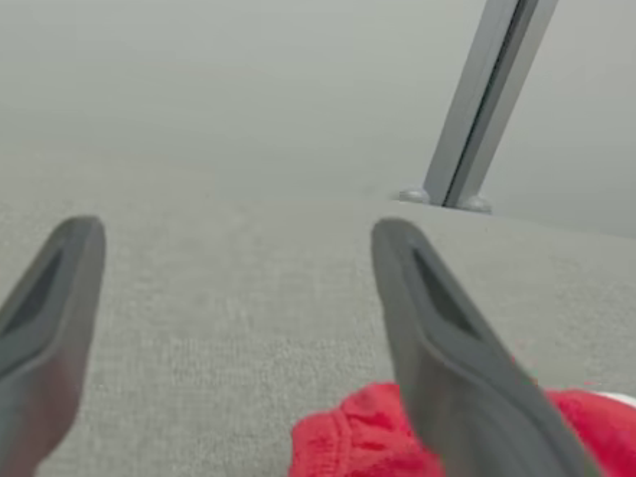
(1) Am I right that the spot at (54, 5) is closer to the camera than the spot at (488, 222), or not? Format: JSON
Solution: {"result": false}
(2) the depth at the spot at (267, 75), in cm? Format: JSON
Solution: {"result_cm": 71.6}
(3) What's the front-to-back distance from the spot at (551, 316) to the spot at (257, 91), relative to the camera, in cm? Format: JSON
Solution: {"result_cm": 34.9}
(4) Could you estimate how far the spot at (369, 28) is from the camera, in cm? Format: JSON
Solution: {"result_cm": 69.6}
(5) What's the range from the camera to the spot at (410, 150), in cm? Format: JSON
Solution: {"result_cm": 77.2}
